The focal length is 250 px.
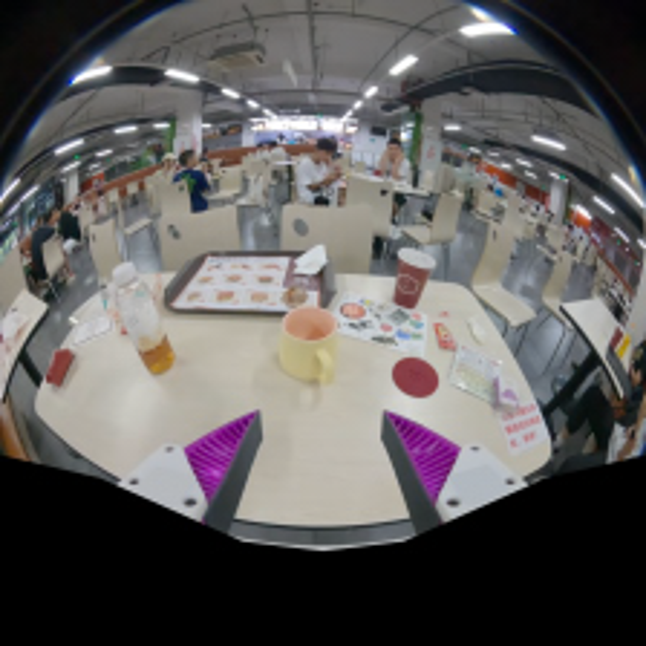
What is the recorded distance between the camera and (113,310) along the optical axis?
45.0 centimetres

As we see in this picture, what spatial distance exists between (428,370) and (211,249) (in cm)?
84.8

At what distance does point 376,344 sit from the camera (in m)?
0.484

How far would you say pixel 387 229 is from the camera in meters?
1.786

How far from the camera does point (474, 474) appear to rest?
0.071 metres

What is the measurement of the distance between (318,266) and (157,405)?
1.655 feet

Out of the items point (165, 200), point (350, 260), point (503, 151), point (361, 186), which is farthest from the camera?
point (503, 151)

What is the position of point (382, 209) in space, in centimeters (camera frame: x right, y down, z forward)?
(43.1, -83.1, 168.9)

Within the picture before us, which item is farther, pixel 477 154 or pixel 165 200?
pixel 477 154

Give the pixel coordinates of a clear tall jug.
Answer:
[139,318]

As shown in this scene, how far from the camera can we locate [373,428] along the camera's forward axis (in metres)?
0.346

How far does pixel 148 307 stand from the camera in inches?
12.79

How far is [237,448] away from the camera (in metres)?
0.101

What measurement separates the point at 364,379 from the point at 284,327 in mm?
163

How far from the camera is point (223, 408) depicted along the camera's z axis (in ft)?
1.164

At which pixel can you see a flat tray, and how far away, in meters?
[232,281], 0.621 meters

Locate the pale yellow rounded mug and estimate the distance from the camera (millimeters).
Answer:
(310, 341), 354 millimeters

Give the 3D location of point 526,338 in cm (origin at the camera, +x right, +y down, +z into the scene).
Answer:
(186.1, 15.3, 173.7)

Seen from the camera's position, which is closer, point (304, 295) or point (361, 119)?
point (304, 295)

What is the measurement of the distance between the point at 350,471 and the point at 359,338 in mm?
264

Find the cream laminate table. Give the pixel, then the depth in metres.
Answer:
[174, 405], 0.345 metres
